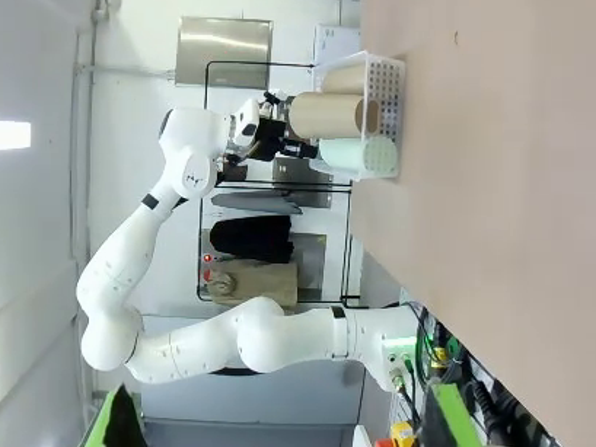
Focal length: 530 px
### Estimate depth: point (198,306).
4.285 meters

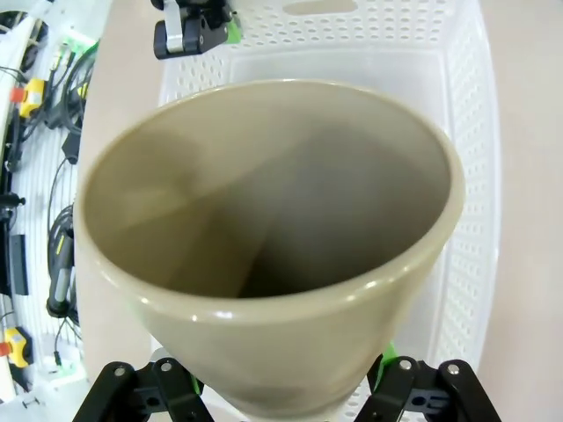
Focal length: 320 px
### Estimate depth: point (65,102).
0.506 meters

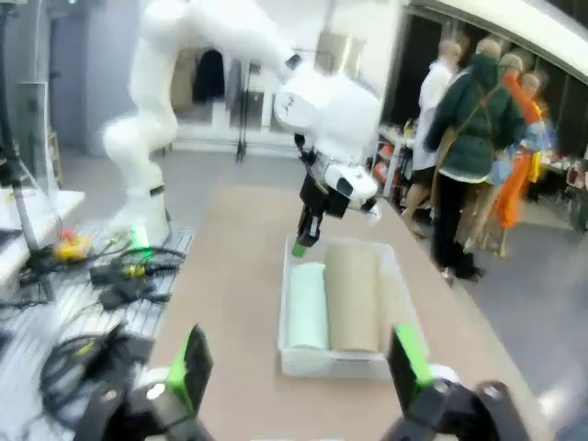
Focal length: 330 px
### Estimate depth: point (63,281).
0.749 meters

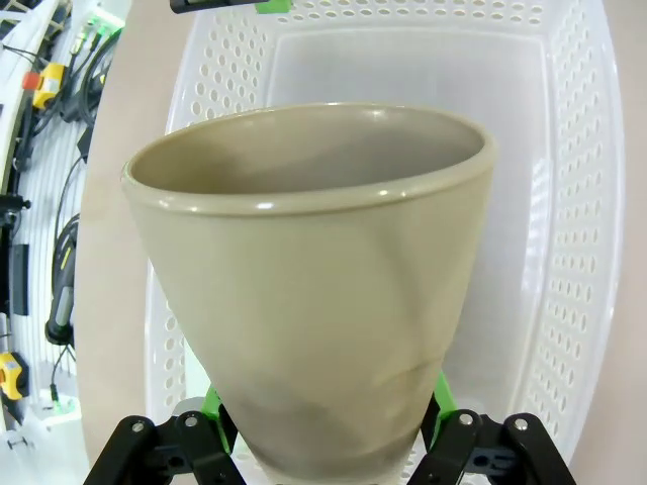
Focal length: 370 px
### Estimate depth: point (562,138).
0.176 meters

